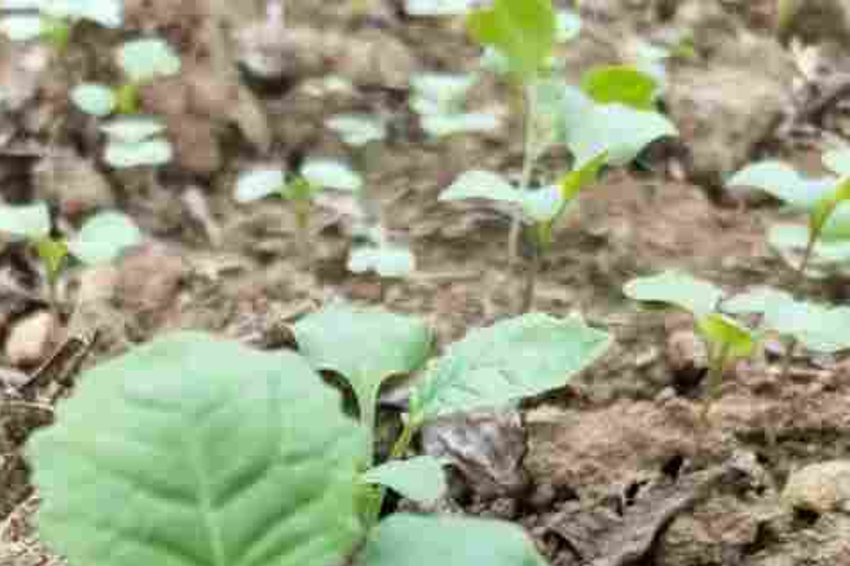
[request] Guess how far the young plant at [447, 376] is from the lens. Use a full sentence.
[reply] The young plant at [447, 376] appears at a camera distance of 28.6 centimetres.
[request] Compare the plant sprout at [57, 248] with the large green leaf at [201, 486]: which one is closer to the camera? Use a full sentence.
[reply] Comparing the plant sprout at [57, 248] with the large green leaf at [201, 486], the nearer to the camera is the large green leaf.
[request] Report the depth value at the plant stem at [523, 173]. Use a full sentence.
[reply] In this image, the depth of the plant stem at [523, 173] is roughly 35.0 centimetres.
